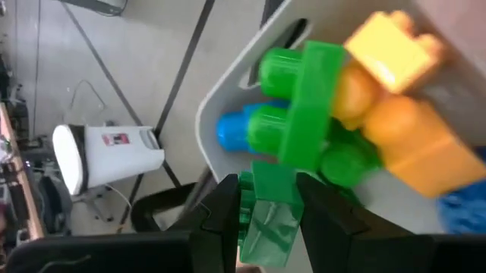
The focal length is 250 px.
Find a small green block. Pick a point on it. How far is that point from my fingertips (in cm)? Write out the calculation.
Where the fingertips would meet: at (267, 181), depth ≈ 11.0 cm
Small green block: at (323, 55), depth ≈ 11.5 cm
Ahead = object depth - fingertip depth = 11.5 - 11.0 = 0.5 cm
Right of the fingertips ≈ 2.6 cm
Down from the fingertips ≈ -5.8 cm
Distance = √(ahead² + right² + down²) = √(0.5² + 2.6² + (-5.8)²) = 6.4 cm
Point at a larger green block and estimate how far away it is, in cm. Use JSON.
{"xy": [269, 231], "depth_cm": 9.2}
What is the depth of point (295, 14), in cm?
12.7
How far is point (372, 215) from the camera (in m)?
0.067
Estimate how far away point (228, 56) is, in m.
1.382
